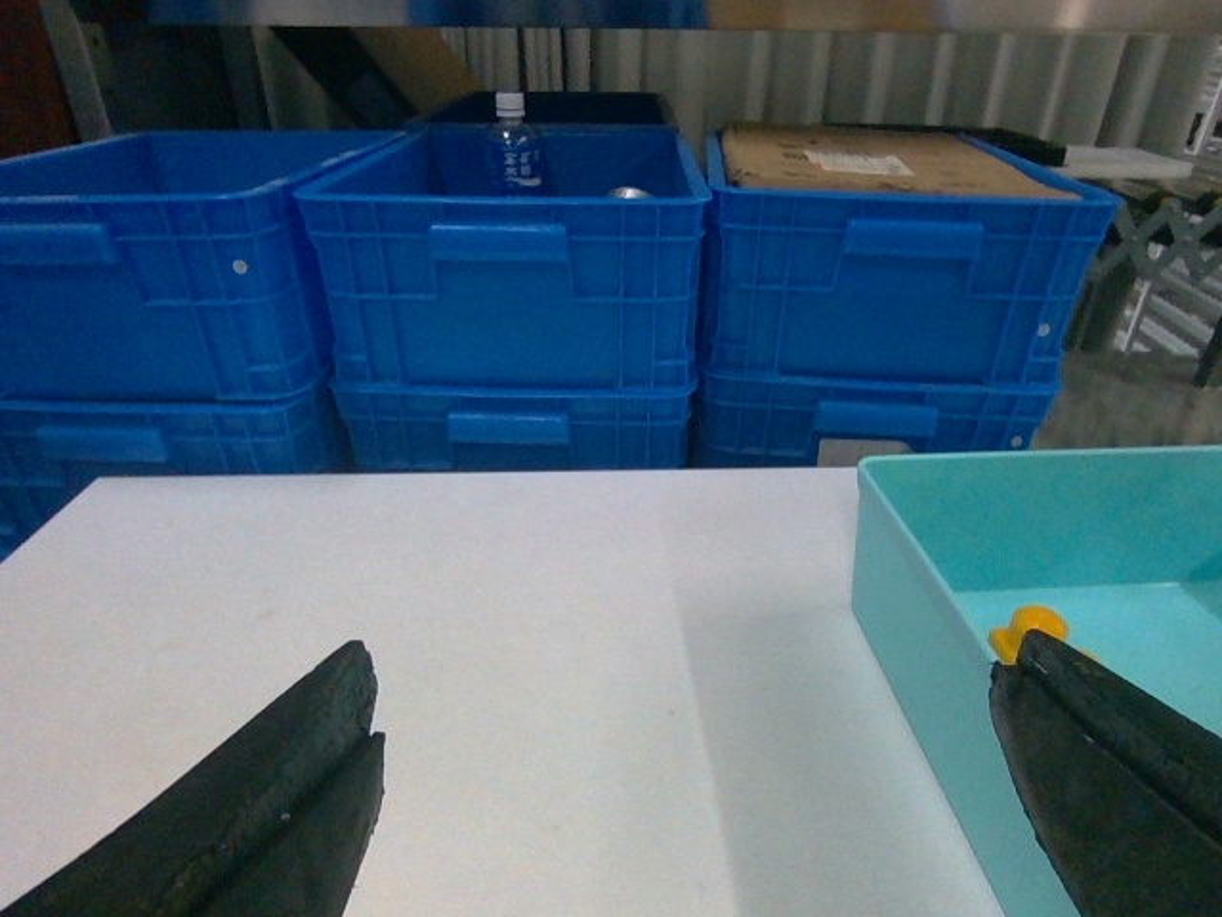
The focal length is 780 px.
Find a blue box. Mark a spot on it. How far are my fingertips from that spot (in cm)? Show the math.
Where the fingertips would meet: at (700, 660), depth ≈ 10.0 cm
Blue box: at (461, 285), depth ≈ 60.7 cm
Forward = object depth − fingertip depth = 60.7 − 10.0 = 50.7 cm
Right of the fingertips ≈ -14.3 cm
Down from the fingertips ≈ -17.9 cm
Total distance = √(forward² + right² + down²) = √(50.7² + (-14.3)² + (-17.9)²) = 55.6 cm
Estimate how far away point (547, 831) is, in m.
0.358
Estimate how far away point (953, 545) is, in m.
0.488
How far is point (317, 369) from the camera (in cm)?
64.1
